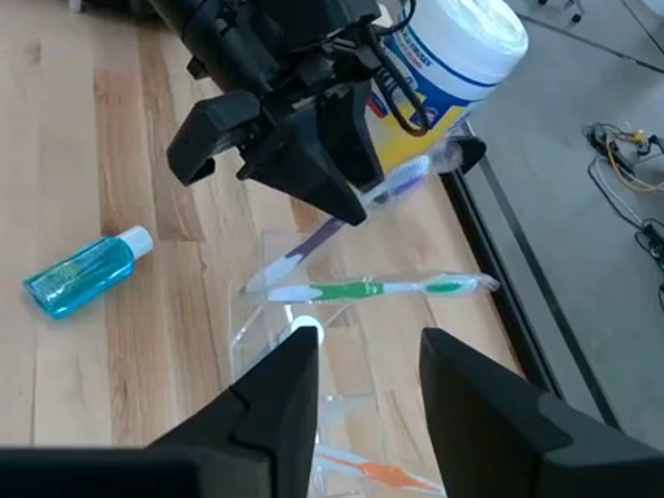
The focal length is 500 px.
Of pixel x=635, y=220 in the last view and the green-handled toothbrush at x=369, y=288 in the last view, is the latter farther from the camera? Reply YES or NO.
NO
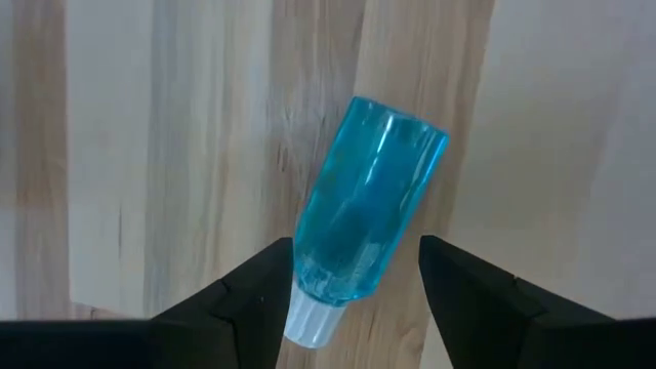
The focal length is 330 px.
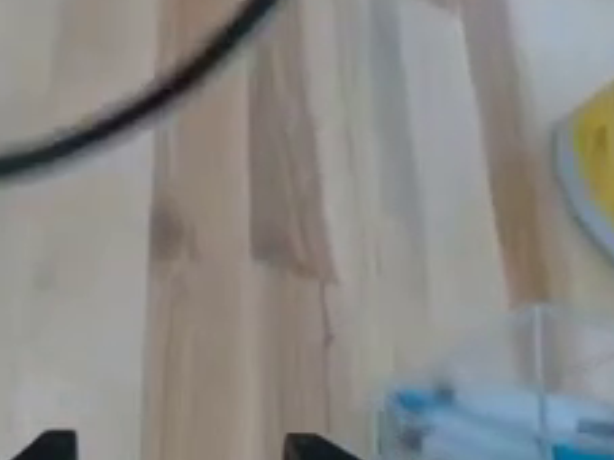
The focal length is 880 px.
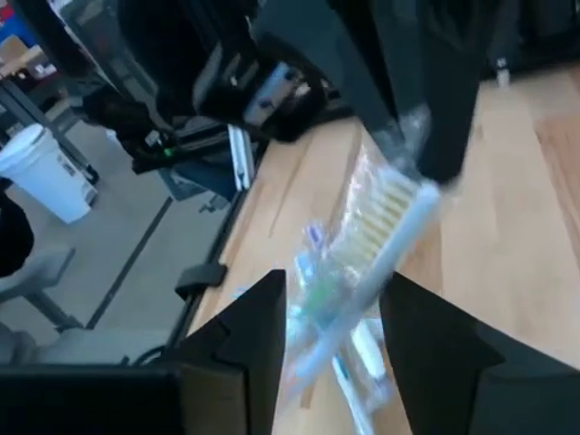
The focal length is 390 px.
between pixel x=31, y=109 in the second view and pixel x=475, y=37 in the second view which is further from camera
pixel x=31, y=109 in the second view
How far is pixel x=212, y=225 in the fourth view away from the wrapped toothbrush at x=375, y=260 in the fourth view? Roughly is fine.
2.0m
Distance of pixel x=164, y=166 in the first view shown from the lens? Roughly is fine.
0.5m
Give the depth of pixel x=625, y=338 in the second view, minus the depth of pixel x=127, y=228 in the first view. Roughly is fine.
-0.4m
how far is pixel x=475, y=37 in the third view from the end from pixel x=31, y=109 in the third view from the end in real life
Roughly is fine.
0.2m
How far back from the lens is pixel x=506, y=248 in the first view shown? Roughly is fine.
2.2m
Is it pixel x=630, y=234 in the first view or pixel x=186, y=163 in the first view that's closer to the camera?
pixel x=186, y=163 in the first view
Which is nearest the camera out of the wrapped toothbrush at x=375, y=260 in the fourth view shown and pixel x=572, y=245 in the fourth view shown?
the wrapped toothbrush at x=375, y=260 in the fourth view shown
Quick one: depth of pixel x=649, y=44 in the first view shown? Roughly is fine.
5.1m
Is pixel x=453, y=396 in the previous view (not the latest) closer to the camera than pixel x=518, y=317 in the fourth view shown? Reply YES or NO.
NO
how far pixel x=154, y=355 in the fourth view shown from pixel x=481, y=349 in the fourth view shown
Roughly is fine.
0.4m
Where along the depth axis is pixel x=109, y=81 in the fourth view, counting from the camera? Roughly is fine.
0.6m
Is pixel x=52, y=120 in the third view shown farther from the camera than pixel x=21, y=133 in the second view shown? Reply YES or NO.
YES
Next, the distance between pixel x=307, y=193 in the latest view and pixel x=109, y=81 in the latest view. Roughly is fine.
0.4m
